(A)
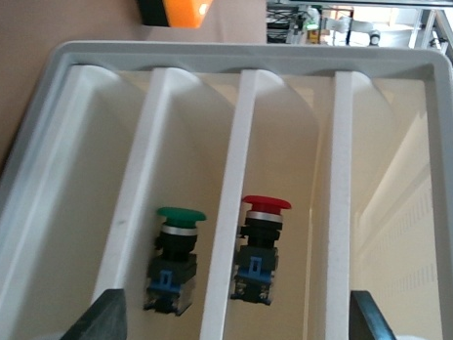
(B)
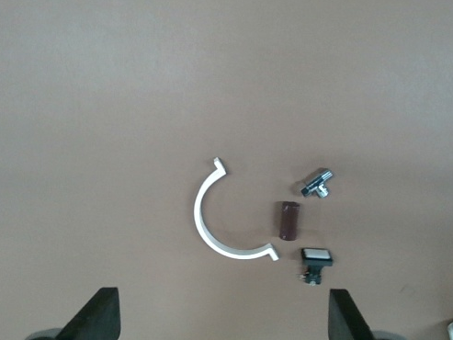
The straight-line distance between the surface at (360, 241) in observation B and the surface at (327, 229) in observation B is 64 mm.
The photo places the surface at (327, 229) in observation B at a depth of 609 mm.
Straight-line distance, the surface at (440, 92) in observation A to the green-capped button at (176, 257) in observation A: 221 mm.
